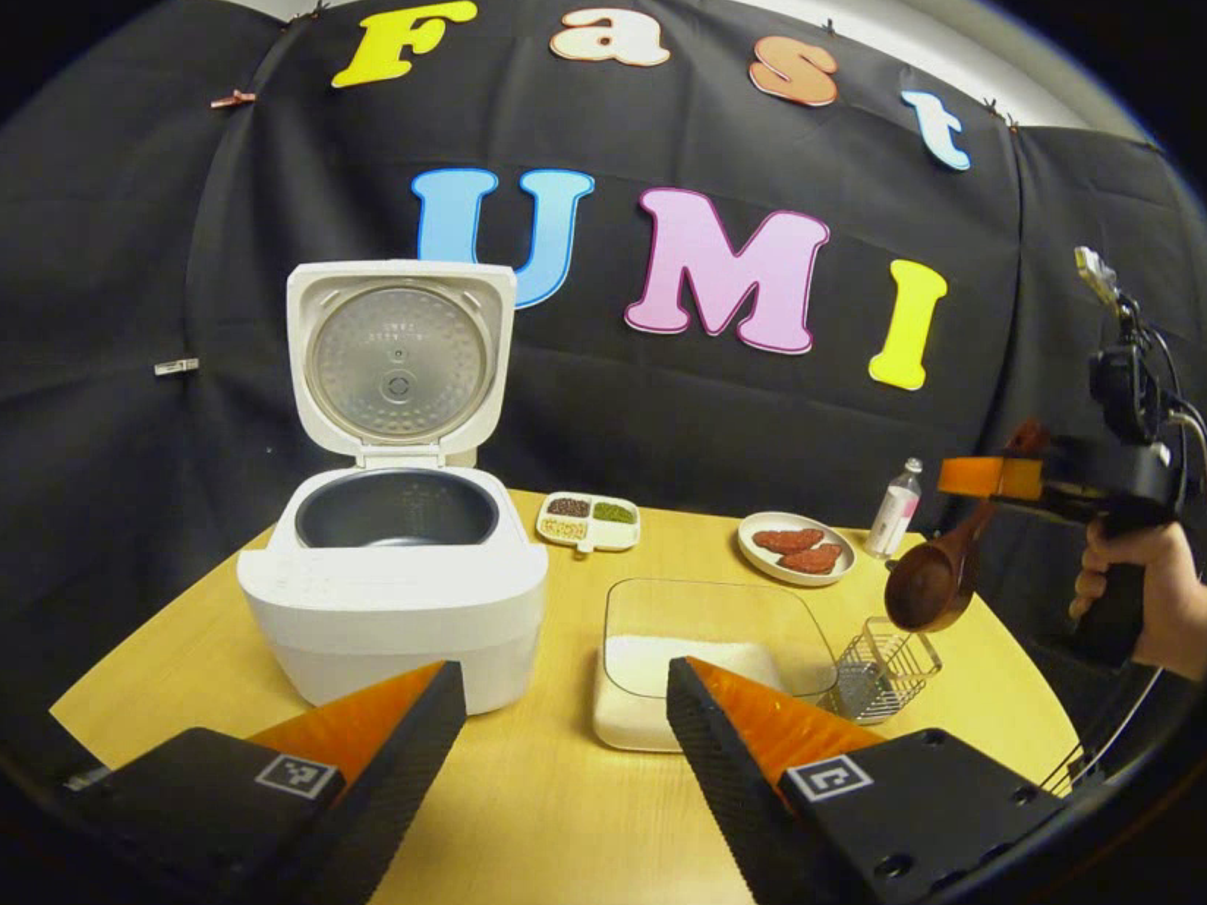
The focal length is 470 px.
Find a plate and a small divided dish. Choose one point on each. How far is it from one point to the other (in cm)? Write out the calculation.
Plate: at (793, 549), depth: about 65.5 cm
Small divided dish: at (588, 520), depth: about 71.5 cm
Offset in the image plane: about 32.6 cm
Depth offset = 71.5 - 65.5 = 6.0 cm
Straight-line distance = sqrt(offset in the image plane^2 + depth offset^2) = sqrt(32.6^2 + 6.0^2) = 33.1 cm
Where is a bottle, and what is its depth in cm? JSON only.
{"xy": [895, 505], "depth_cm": 61.6}
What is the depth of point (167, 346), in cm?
66.1
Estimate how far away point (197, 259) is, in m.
0.660
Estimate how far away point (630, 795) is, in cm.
27.7
